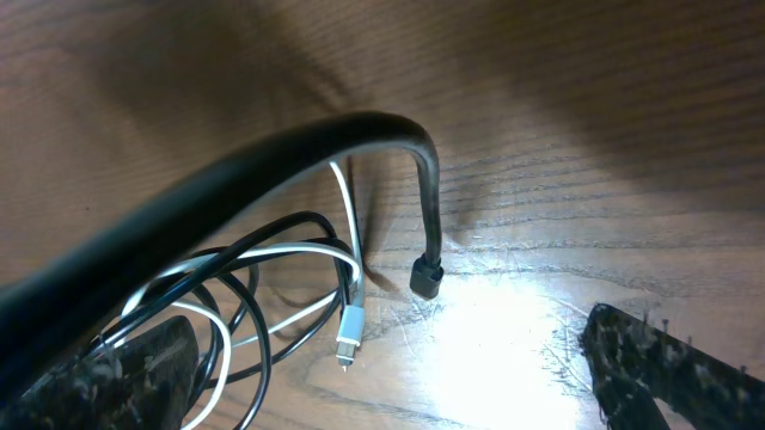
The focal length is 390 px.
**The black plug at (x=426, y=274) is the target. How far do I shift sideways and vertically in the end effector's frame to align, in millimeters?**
20 mm to the right / 25 mm down

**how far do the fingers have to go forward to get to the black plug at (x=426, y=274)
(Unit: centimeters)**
7.3 cm

